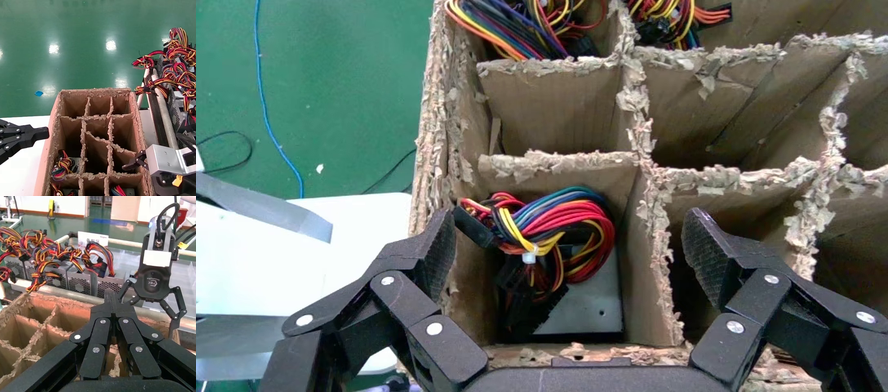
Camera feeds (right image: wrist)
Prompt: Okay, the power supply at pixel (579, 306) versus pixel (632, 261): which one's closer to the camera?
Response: The nearer to the camera, of the power supply at pixel (579, 306) and pixel (632, 261), is pixel (632, 261).

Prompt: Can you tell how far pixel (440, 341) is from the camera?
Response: The distance between the lens and pixel (440, 341) is 7.6 cm.

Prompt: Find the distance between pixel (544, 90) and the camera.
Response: Relative to the camera, pixel (544, 90) sits at a depth of 21.9 cm.

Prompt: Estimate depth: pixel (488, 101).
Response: In camera coordinates, pixel (488, 101) has a depth of 22.6 cm.

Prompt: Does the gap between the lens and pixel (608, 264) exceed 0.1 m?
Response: yes

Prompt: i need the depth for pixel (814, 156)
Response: Seen from the camera, pixel (814, 156) lies at a depth of 18.9 cm.

